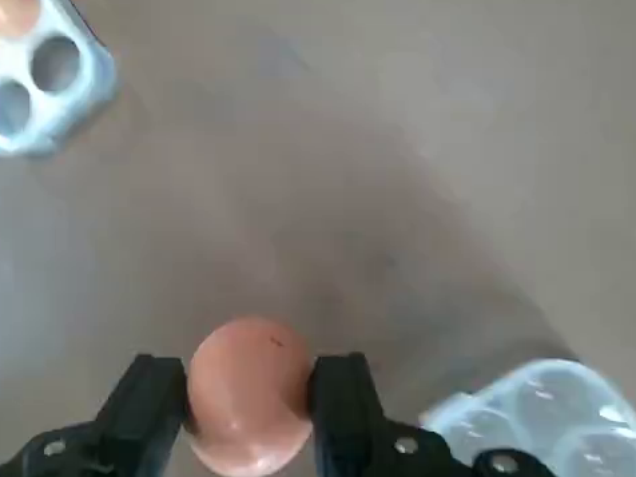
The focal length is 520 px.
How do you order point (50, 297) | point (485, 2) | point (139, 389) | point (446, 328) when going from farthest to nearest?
point (50, 297)
point (446, 328)
point (485, 2)
point (139, 389)

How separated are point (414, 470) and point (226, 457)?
56 mm

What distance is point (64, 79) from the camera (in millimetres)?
343

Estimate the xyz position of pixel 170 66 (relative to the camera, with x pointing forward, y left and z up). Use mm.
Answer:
(335, 99, 116)

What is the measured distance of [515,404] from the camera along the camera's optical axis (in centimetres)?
31.4

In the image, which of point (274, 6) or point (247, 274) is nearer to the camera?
point (274, 6)

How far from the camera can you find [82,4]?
338mm

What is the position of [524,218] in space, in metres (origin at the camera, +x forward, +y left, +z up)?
(0.316, -0.123, 0.012)

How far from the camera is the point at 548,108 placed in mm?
304

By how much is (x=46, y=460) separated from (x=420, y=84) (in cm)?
28.0

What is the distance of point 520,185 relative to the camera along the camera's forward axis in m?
0.31

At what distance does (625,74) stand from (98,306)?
0.37 meters

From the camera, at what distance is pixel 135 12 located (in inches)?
13.10

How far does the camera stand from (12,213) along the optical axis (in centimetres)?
37.2

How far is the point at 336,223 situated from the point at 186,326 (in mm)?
130

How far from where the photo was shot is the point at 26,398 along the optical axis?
39.6cm

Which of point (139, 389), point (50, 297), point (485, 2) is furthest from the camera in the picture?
point (50, 297)

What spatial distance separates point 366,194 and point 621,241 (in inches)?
5.88

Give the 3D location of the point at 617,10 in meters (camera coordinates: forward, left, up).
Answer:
(0.290, -0.166, 0.127)

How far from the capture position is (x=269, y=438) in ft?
0.43

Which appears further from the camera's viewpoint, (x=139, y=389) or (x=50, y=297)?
(x=50, y=297)

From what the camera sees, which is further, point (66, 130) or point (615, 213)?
point (66, 130)

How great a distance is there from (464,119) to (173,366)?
0.24 meters
